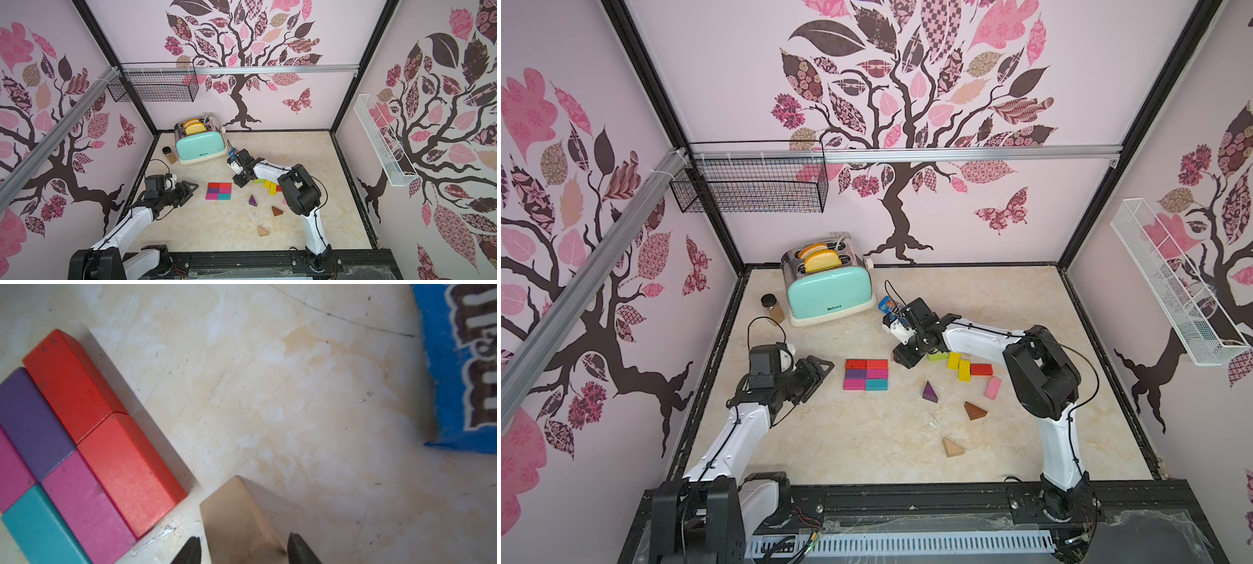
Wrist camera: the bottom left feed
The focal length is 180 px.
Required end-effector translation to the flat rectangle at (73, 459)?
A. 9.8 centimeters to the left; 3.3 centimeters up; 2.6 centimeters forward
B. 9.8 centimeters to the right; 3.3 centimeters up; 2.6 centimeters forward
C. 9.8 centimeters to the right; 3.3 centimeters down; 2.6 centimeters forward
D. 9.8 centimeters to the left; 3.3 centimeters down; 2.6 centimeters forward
A
